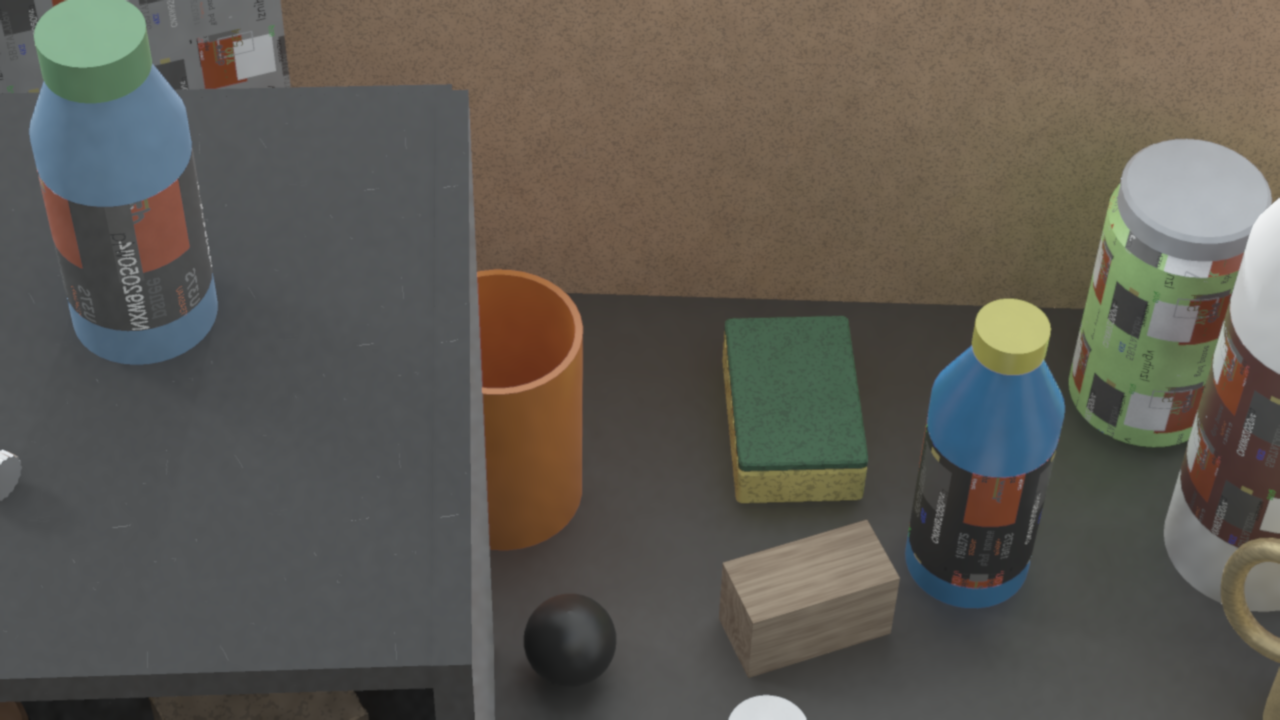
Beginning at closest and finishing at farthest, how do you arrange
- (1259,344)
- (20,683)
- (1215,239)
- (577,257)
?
1. (20,683)
2. (1259,344)
3. (1215,239)
4. (577,257)

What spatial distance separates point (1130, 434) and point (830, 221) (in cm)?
17.3

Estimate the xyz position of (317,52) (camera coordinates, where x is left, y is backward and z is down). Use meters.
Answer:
(0.144, -1.078, -0.138)

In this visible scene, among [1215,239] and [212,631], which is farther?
[1215,239]

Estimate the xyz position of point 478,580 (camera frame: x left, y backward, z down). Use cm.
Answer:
(5.1, -76.7, 7.0)

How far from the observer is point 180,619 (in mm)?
663

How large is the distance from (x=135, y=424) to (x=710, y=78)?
441 mm

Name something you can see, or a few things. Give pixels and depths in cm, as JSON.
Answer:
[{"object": "sponge", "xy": [793, 410], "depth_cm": 110.4}]

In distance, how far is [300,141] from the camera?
791mm

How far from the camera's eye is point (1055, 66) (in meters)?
1.074

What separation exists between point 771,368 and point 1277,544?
0.252m

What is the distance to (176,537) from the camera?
2.238 feet

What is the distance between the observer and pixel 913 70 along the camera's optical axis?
107.8cm

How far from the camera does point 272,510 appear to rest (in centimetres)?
68.9

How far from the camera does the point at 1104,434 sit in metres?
1.137

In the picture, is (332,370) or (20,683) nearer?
(20,683)

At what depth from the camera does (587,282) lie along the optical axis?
1186mm

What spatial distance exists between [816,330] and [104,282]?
0.500m
